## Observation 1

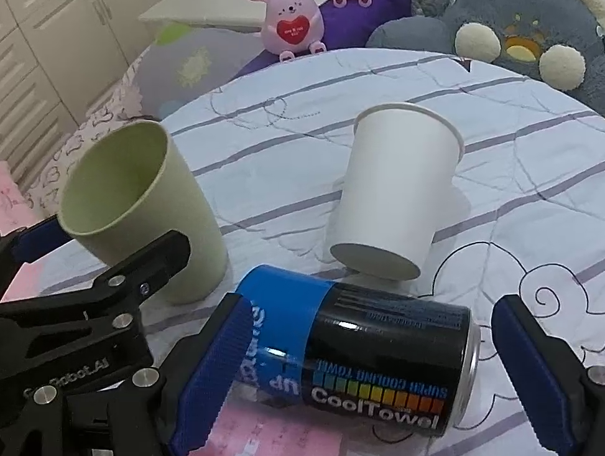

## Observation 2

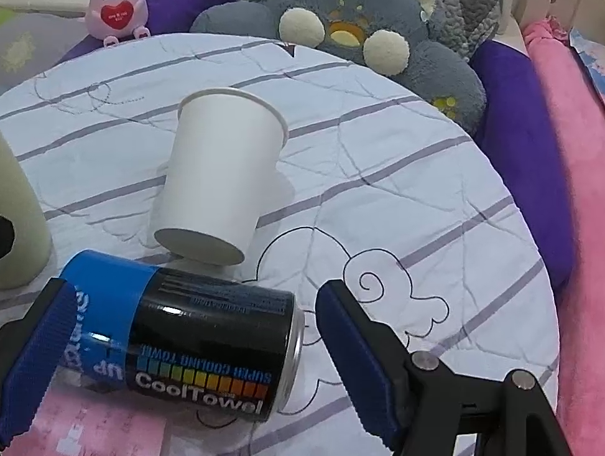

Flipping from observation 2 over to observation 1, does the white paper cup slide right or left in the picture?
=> Right.
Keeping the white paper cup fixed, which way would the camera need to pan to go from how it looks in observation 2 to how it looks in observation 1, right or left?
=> Left.
